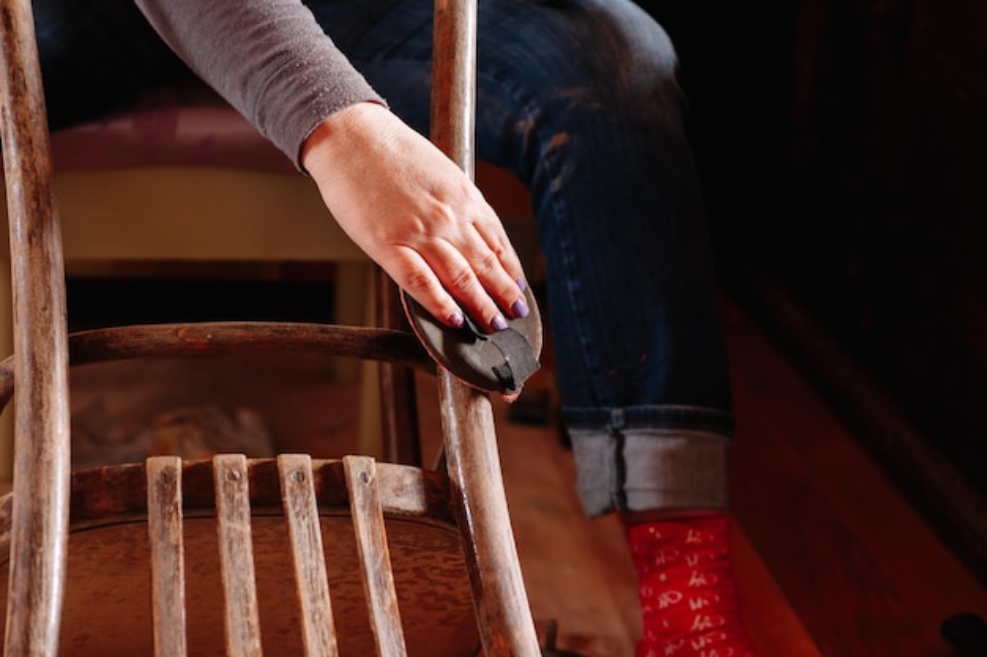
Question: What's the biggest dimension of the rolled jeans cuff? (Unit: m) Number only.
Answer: 0.16

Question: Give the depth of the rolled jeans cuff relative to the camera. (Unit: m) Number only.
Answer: 2.02

